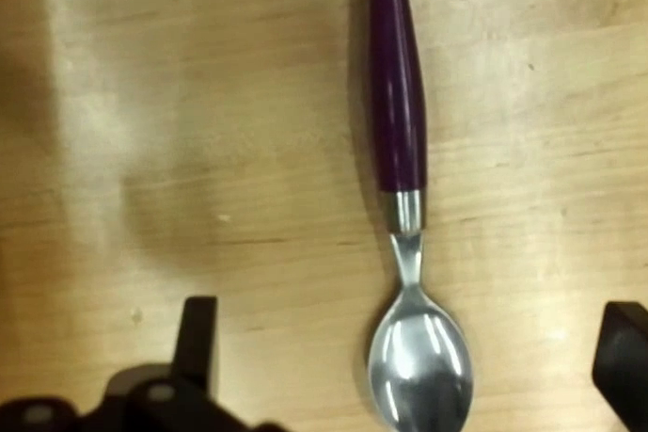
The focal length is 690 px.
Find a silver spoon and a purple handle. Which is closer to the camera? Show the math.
Silver spoon: at (419, 365), depth ≈ 21.0 cm
Purple handle: at (399, 104), depth ≈ 17.8 cm
Compare the depths: 17.8 < 21.0
Answer: purple handle
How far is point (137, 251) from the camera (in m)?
0.20
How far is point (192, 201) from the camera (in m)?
0.19
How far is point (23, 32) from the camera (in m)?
0.17
